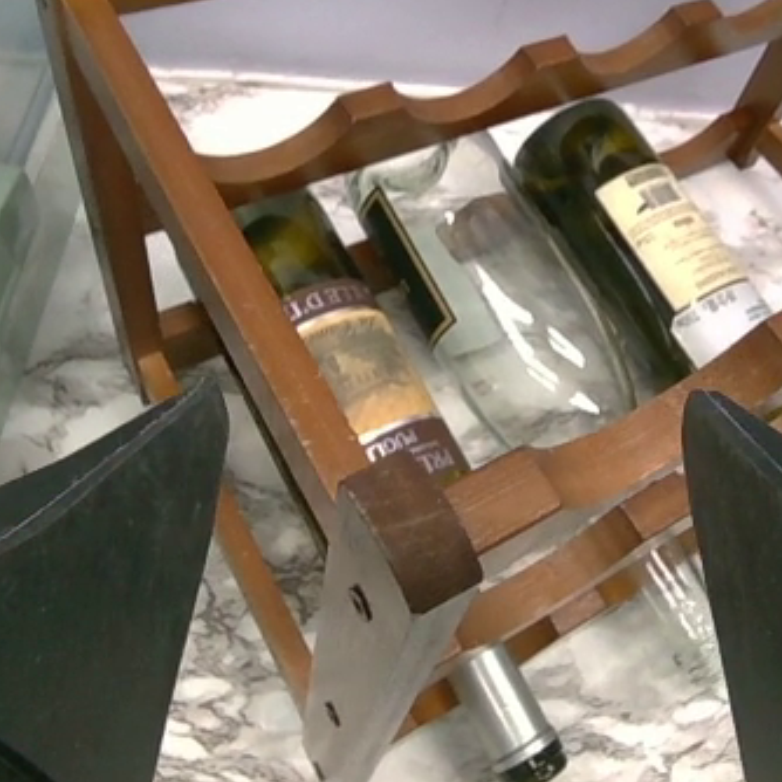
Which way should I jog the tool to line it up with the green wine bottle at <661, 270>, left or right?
right
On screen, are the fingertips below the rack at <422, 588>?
No
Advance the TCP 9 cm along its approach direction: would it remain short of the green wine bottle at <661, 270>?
Yes
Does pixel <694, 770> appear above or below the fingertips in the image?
Below
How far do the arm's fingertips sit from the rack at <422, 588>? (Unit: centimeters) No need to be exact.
3
